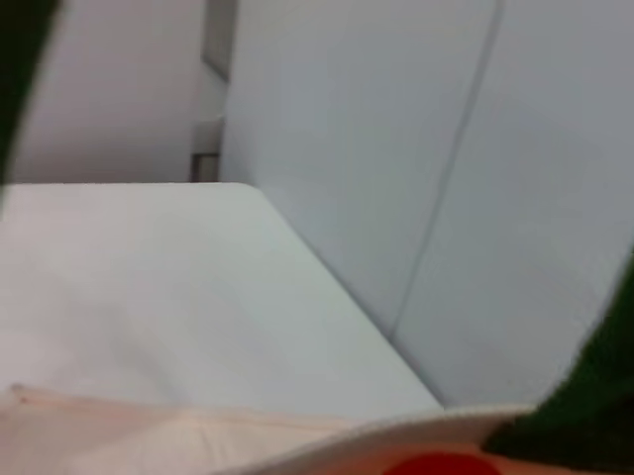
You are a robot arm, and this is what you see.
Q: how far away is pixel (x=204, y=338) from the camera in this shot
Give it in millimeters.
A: 504 mm
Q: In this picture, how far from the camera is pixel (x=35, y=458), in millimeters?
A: 370 mm
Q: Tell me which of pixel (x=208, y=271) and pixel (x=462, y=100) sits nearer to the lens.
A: Pixel (x=462, y=100)
